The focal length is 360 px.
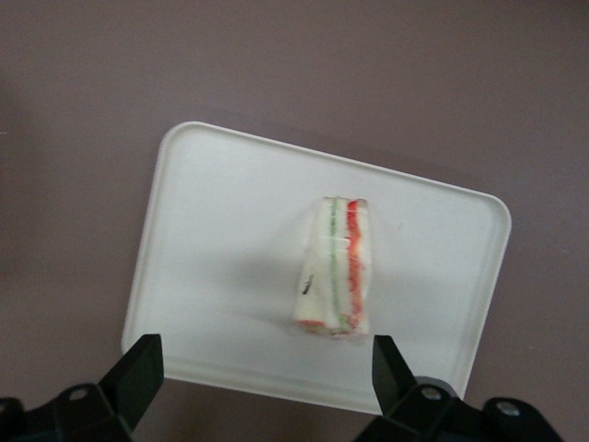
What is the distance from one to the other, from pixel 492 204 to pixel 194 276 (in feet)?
1.090

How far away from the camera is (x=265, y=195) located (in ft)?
1.222

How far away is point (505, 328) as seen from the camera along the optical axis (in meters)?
0.408

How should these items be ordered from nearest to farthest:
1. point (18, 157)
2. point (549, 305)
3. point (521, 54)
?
point (18, 157) < point (521, 54) < point (549, 305)

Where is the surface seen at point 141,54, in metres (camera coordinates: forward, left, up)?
(0.353, 0.155, 0.170)

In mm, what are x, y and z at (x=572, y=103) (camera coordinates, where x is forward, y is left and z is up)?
(392, -304, 135)

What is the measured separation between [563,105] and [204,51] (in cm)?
39.1

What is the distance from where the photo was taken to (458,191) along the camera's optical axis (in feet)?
1.274

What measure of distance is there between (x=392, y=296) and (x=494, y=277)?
0.118 m

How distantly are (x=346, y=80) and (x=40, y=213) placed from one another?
34.0 cm

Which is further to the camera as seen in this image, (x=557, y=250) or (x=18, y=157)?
(x=557, y=250)

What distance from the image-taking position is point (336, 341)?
39.1cm

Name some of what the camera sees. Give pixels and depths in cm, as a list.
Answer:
- sandwich [336,267]: 35.7 cm

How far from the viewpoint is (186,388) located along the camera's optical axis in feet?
1.263

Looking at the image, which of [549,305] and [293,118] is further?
[549,305]

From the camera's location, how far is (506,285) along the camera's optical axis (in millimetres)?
403

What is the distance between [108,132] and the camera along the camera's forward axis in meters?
0.357

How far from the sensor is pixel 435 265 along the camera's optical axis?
393 mm
